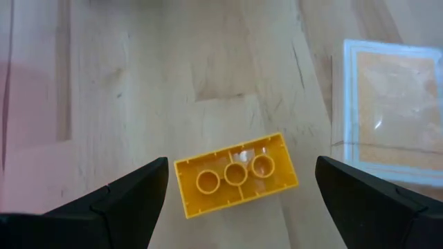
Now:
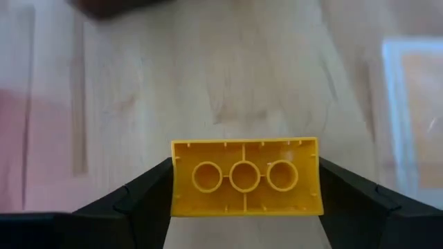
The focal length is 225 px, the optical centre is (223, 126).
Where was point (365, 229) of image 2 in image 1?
on the gripper
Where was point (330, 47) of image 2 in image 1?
[303, 41]
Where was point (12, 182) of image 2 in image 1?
out of view
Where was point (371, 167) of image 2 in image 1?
[326, 146]
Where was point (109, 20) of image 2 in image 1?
out of view
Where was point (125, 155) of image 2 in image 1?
[110, 124]
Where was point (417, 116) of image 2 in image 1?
[364, 105]
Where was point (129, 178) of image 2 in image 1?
[112, 146]
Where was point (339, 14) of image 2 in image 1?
[313, 13]
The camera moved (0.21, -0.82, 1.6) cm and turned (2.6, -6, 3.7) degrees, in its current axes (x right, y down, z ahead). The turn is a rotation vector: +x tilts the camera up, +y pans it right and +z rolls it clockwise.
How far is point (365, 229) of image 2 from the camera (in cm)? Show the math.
Same point in image 1: it moves with the camera, so can't triangulate
Estimated depth ≈ 6.8 cm
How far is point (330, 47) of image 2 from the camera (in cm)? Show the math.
Same point in image 1: (303, 41)
Lens distortion: small
Corrected for the turn = (303, 41) rotated by (-2.6, 6, -3.7) degrees = (323, 43)
Shift in x = 323 - 330 = -7 px, too small to triangulate
Estimated depth ≈ 14.9 cm
